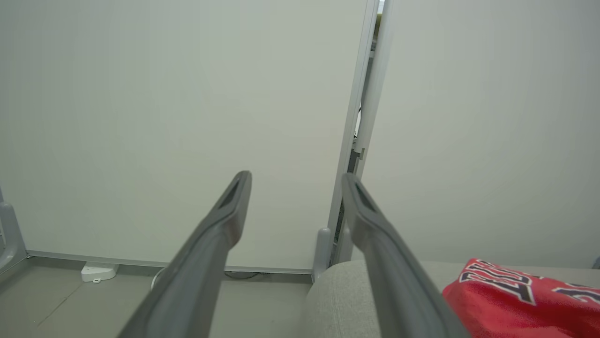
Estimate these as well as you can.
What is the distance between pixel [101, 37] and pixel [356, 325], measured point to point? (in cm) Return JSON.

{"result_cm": 76.7}

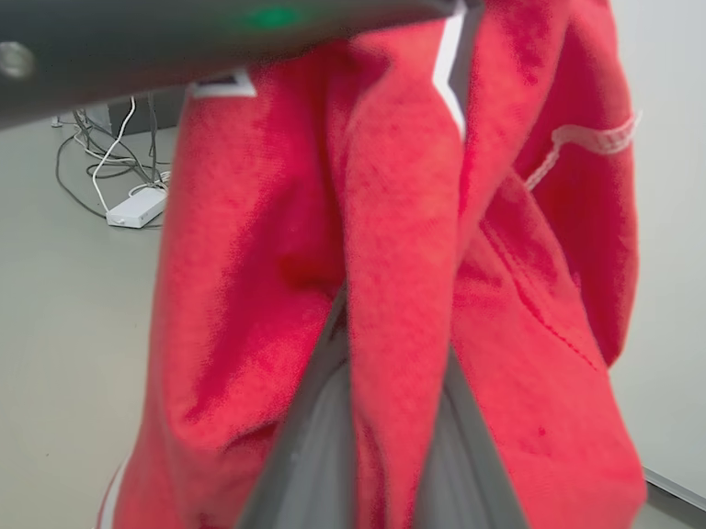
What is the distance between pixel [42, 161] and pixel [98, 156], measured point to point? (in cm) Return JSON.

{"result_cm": 16.5}

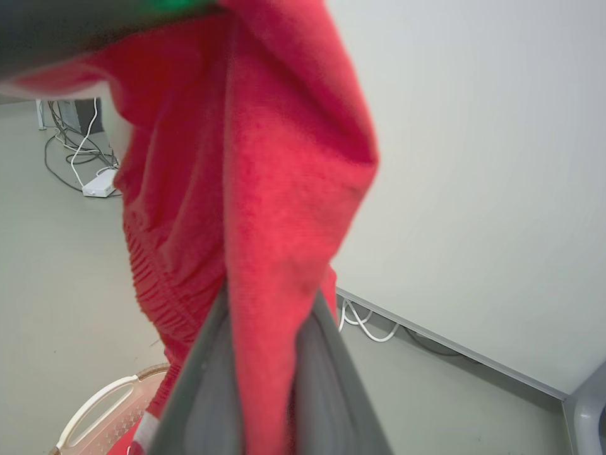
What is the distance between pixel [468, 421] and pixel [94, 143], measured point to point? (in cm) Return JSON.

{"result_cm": 176.7}

